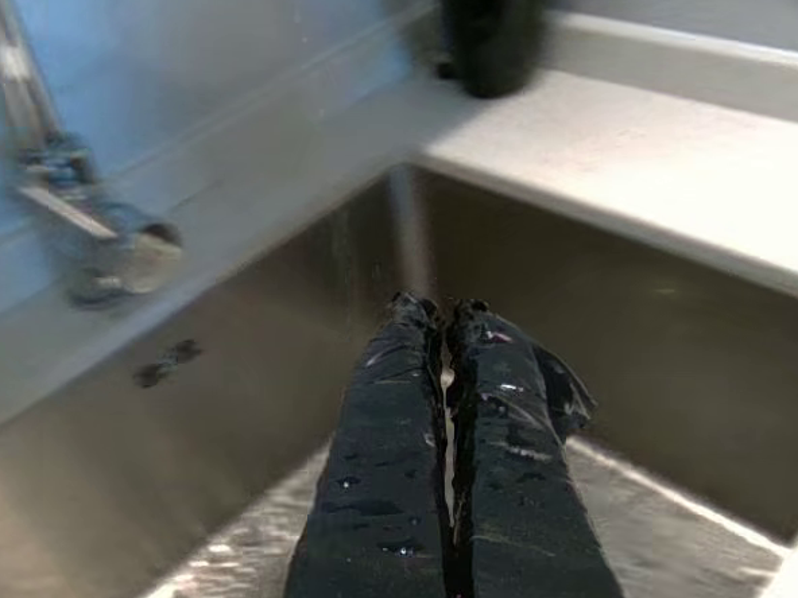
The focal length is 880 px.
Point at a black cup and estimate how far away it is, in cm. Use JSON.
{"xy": [491, 11], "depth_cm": 66.0}
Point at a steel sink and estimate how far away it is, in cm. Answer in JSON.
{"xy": [310, 354], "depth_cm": 69.5}
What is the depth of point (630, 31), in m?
0.673
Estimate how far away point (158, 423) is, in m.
0.614
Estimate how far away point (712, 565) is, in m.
0.619
